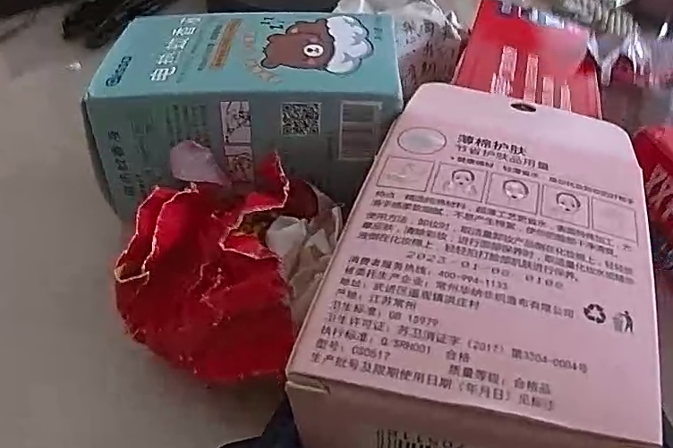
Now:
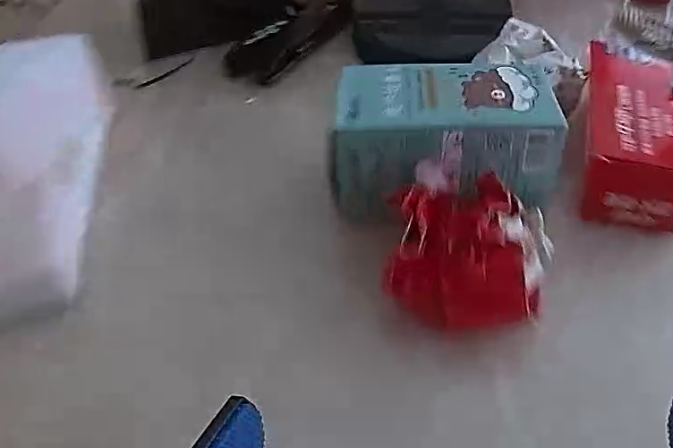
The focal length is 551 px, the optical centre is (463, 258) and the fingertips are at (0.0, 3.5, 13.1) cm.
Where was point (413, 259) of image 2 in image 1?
[133, 280]
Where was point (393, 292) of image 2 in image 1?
[124, 316]
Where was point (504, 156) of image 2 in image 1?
[310, 138]
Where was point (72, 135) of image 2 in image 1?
out of view
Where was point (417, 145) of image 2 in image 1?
[190, 119]
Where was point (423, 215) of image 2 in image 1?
[164, 220]
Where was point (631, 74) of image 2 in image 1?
[527, 37]
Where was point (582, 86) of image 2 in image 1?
[460, 49]
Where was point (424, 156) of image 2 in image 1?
[192, 136]
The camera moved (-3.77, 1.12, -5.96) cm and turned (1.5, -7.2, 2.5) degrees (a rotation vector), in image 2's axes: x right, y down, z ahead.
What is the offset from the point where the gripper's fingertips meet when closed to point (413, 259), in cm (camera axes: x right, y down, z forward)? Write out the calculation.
Same point in image 1: (133, 280)
Lens distortion: too large to triangulate
Depth ≈ 17.9 cm
Right of the camera = (x - centre x) · depth / focal length = (413 - 463) · 17.9 / 551 = -1.6 cm
Down from the camera = (y - centre y) · depth / focal length = (259 - 258) · 17.9 / 551 = 0.0 cm
From the fingertips = (right, down, depth) - fingertips = (-1.6, 0.0, 17.9) - (0.0, 3.5, 13.1) = (-1.6, -3.5, 4.8) cm
Between the fingers? no
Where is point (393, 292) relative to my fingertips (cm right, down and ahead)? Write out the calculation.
Same point in image 1: (124, 316)
Lens distortion: too large to triangulate
Depth ≈ 18.0 cm
Right of the camera = (x - centre x) · depth / focal length = (393 - 463) · 18.0 / 551 = -2.3 cm
Down from the camera = (y - centre y) · depth / focal length = (292 - 258) · 18.0 / 551 = 1.1 cm
From the fingertips = (right, down, depth) - fingertips = (-2.3, 1.1, 18.0) - (0.0, 3.5, 13.1) = (-2.3, -2.4, 4.9) cm
Between the fingers? no
